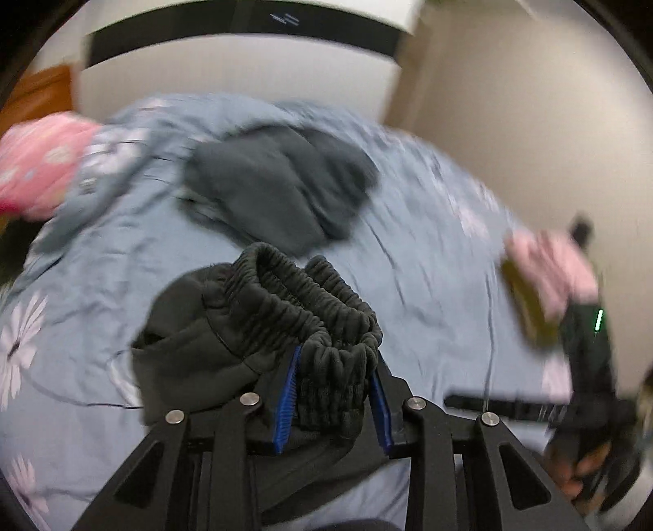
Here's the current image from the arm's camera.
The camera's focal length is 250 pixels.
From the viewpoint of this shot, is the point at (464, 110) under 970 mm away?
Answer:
no
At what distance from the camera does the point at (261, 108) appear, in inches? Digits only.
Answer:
25.3
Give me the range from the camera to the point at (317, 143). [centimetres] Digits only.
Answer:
37.2
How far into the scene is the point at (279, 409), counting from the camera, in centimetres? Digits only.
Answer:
7.1
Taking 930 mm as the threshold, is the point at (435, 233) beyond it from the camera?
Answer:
no
